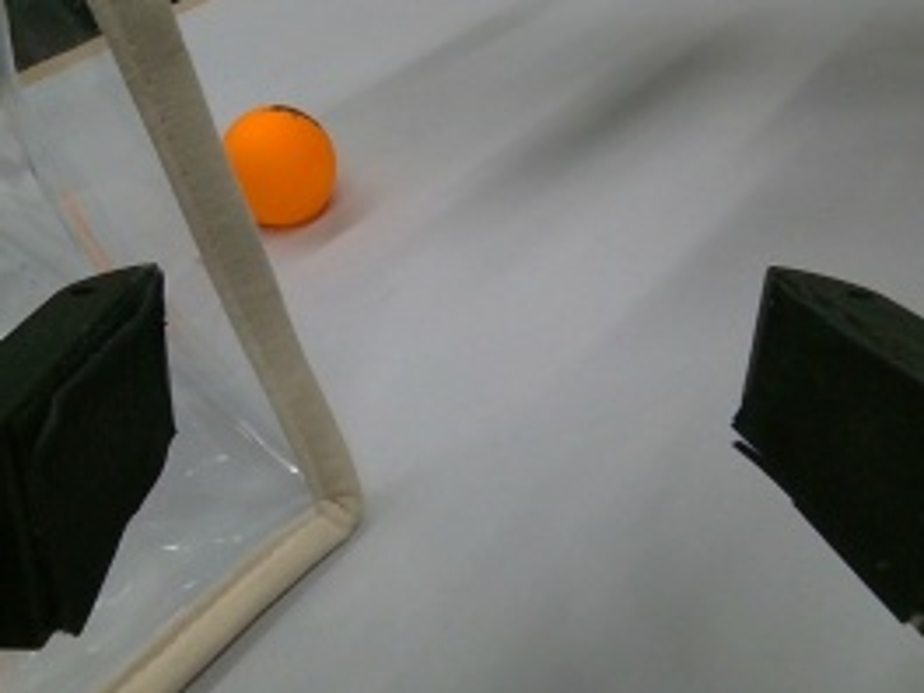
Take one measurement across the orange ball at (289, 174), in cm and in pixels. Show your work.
True size ≈ 3.9 cm
Edges: (262, 110), (309, 219)
Size in pixels = √((309 − 262)² + (219 − 110)²) = 119 px
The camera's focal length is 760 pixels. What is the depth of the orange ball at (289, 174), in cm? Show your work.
Depth = focal length × true size ÷ size in pixels = 760 × 3.9 ÷ 119 = 24.9 cm
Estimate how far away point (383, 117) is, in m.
0.318
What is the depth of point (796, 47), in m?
0.315
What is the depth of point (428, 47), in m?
0.370
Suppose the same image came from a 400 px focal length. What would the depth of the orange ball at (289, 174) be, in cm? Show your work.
Depth = focal length × true size ÷ size in pixels = 400 × 3.9 ÷ 119 = 13.1 cm
